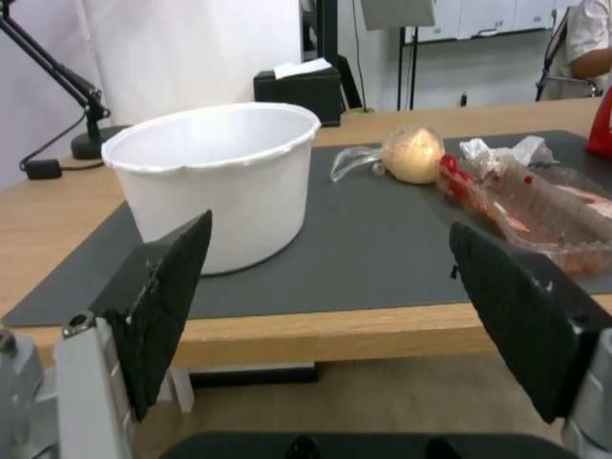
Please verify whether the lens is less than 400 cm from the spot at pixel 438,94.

yes

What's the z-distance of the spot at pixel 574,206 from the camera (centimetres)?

Around 30.6 cm.

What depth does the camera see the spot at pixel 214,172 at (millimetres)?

Roughly 254 mm from the viewpoint.

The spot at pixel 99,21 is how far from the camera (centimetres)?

Maybe 82.4 cm.

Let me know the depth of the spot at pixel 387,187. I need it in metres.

The depth is 0.444 m.

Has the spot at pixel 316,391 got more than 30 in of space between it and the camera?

yes

